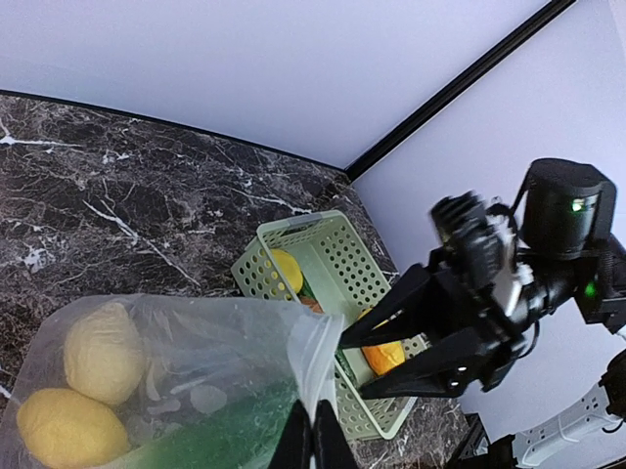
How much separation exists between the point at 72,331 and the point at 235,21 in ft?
1.469

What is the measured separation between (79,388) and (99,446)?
0.154 feet

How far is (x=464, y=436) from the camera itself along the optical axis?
1.903 ft

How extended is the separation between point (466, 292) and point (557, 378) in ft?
2.140

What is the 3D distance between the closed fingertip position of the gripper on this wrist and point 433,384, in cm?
14.5

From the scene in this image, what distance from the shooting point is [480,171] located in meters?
0.715

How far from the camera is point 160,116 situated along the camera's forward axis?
0.509 m

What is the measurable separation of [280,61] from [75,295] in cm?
47.0

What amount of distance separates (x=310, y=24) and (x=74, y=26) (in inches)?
14.07

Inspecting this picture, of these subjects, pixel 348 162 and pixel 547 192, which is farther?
pixel 348 162

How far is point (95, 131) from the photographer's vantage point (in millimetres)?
381

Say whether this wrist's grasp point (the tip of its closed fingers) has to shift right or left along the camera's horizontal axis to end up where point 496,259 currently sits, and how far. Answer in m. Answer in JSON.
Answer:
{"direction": "right", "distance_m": 0.098}

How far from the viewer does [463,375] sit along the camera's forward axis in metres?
0.189

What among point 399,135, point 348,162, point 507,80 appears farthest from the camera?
point 348,162

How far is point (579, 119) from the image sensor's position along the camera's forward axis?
1.793ft

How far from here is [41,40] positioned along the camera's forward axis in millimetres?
291

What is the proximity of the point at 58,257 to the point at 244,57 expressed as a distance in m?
0.401

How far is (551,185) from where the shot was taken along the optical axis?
17.7cm

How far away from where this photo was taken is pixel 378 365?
477mm

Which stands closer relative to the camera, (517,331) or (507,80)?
(517,331)

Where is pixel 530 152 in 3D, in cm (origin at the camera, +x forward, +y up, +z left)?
(63.2, 19.0, -51.7)

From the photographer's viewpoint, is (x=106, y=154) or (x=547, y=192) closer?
(x=547, y=192)

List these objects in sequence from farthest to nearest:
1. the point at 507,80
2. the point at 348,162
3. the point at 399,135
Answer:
the point at 348,162, the point at 399,135, the point at 507,80

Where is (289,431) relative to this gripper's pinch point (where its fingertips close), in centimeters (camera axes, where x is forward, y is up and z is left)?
(-2.0, 0.6, 0.6)

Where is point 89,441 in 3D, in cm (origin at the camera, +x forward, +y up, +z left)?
(15.5, -13.1, 13.7)

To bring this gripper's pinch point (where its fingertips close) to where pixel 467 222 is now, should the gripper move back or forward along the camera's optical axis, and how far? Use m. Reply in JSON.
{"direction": "forward", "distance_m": 0.056}

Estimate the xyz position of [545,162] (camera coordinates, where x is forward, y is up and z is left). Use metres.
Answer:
(0.202, 0.055, -0.180)
